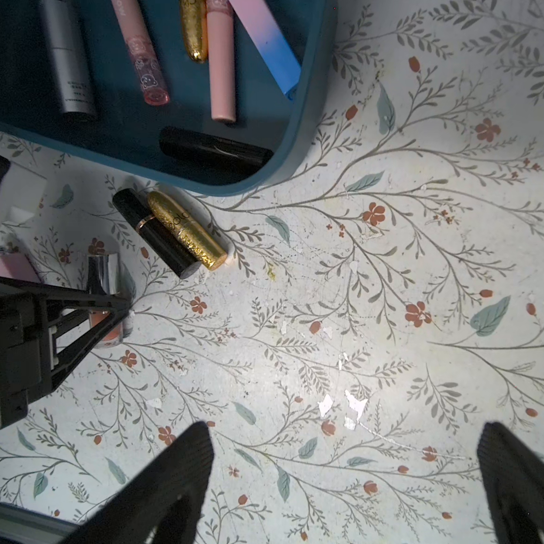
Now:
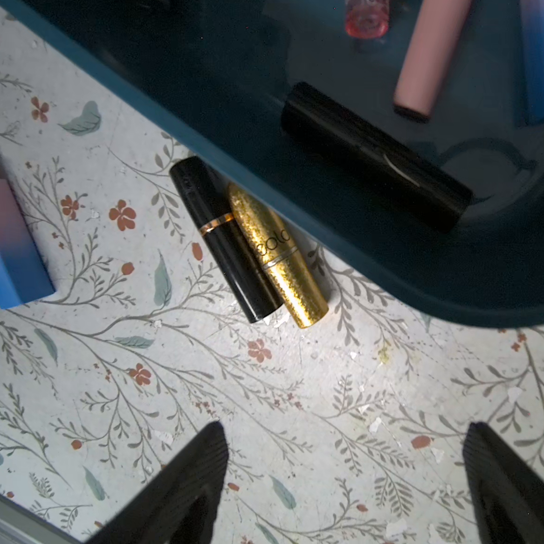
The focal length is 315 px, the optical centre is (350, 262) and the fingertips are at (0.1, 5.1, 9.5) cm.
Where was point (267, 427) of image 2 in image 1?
[219, 362]
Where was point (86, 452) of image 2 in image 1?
[105, 443]
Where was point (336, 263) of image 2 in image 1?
[224, 225]
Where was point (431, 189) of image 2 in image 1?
[243, 155]
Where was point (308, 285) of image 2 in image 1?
[207, 240]
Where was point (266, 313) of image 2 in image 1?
[186, 266]
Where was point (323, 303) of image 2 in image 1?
[221, 251]
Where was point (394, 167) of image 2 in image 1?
[221, 150]
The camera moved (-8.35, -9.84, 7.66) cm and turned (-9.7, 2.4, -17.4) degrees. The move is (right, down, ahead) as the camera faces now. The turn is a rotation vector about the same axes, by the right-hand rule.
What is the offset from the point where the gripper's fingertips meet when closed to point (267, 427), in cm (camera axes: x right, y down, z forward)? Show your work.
Match in image 1: (219, 362)
Lens distortion: small
Without the rotation = (219, 362) rotated by (9.7, -2.4, 17.4) degrees = (191, 263)
Shift in y = 263 - 427 = -164 px
Pixels from centre = 263 - 262 = 1 px
Depth = (focal length · move down - pixels from centre · move ahead) / shift = (315 · (-9.84) - 1 · 7.66) / (-164) = (-3099.6 - 7.66) / (-164) = -3107.26 / (-164) = 18.9 cm
Right of the camera ≈ -5.0 cm
Down from the camera ≈ 9.3 cm
From the fingertips = (right, down, depth) - fingertips = (-5.0, 9.3, 18.9) - (0.1, 5.1, 9.5) = (-5.1, 4.2, 9.4) cm
Between the fingers? no
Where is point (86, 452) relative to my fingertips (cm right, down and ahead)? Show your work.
Match in image 1: (105, 443)
Lens distortion: small
Without the rotation = (105, 443) rotated by (9.7, -2.4, 17.4) degrees = (64, 305)
Shift in y = 305 - 452 = -147 px
Pixels from centre = 305 - 262 = 43 px
Depth = (focal length · move down - pixels from centre · move ahead) / shift = (315 · (-9.84) - 43 · 7.66) / (-147) = (-3099.6 - 329.38) / (-147) = -3428.98 / (-147) = 23.3 cm
Right of the camera ≈ -19.5 cm
Down from the camera ≈ 13.2 cm
From the fingertips = (right, down, depth) - fingertips = (-19.5, 13.2, 23.3) - (0.1, 5.1, 9.5) = (-19.6, 8.1, 13.8) cm
Between the fingers? no
